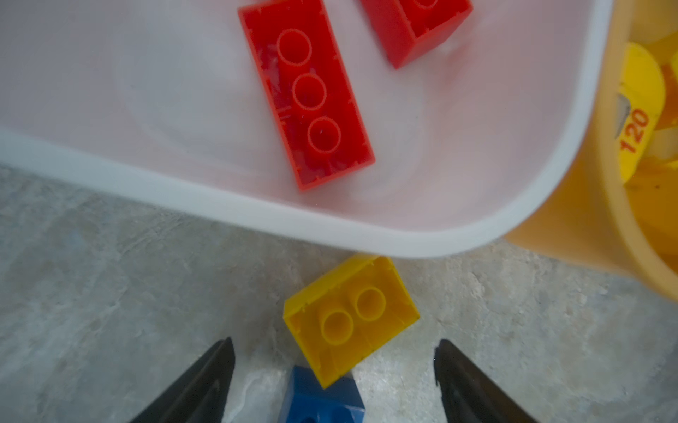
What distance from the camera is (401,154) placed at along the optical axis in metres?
0.118

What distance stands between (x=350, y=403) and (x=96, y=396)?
10.8 cm

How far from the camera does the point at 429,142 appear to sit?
114 mm

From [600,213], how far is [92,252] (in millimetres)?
179

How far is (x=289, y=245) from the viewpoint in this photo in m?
0.114

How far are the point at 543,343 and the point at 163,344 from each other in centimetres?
20.2

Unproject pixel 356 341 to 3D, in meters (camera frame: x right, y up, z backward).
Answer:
(0.009, -0.048, -0.098)

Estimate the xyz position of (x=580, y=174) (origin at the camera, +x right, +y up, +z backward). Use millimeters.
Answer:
(70, 11, -67)

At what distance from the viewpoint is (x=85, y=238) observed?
0.326 feet

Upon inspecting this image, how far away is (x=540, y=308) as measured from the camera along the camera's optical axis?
0.453 ft

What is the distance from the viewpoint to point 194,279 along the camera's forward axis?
0.107m

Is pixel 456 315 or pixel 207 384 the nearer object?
pixel 207 384

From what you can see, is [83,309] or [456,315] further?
[456,315]

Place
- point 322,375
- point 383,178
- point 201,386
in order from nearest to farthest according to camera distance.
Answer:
point 201,386
point 322,375
point 383,178

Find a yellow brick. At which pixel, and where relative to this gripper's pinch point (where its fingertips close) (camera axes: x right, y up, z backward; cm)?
(350, 318), offset (0.7, 1.2, -0.3)

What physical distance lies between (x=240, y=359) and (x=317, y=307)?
49 millimetres

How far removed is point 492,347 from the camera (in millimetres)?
133

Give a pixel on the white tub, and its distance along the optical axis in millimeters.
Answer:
(331,235), 50 millimeters

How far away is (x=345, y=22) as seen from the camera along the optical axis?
0.114 metres
